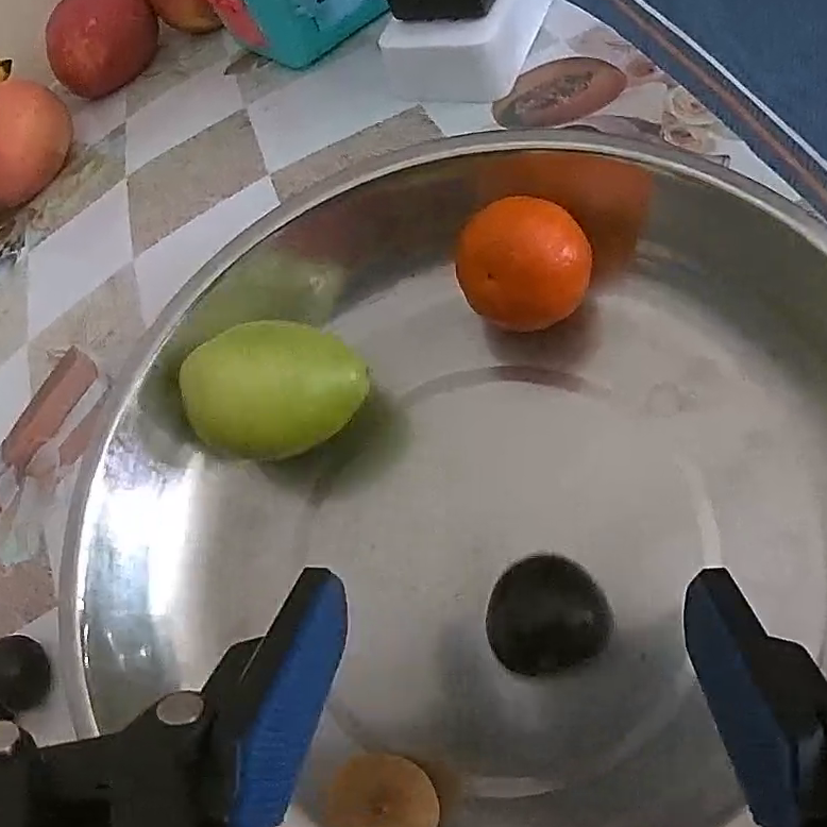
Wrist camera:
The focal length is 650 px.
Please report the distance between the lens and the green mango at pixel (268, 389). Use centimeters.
~16 cm
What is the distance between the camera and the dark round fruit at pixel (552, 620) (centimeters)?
~13 cm
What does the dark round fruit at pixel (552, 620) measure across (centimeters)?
~3 cm
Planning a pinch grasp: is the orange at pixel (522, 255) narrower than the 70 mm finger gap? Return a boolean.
true
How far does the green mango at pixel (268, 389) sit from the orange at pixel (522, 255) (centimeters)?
~7 cm
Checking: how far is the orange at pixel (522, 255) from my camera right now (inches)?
~6 in
